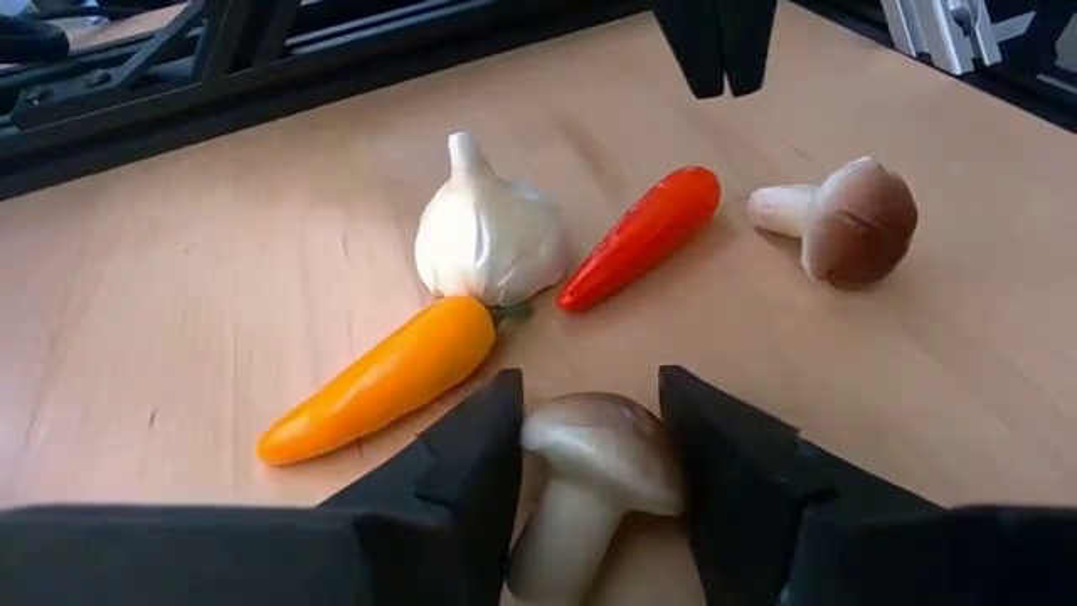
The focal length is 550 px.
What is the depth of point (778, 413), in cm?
10.7
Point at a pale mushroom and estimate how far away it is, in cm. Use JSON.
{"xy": [588, 480], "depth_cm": 8.3}
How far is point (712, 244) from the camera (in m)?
0.139
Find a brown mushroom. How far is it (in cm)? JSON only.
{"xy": [850, 219], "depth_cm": 11.1}
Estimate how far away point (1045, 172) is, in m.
0.143
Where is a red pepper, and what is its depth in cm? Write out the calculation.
Pixel: (640, 236)
Edge pixels: (618, 220), (659, 264)
Span in the image = √((659 − 618)² + (264 − 220)²) = 60 px
True span ≈ 1.5 cm
Distance = focal length × true span / span in the image = 550 × 1.5 / 60 = 13.8 cm
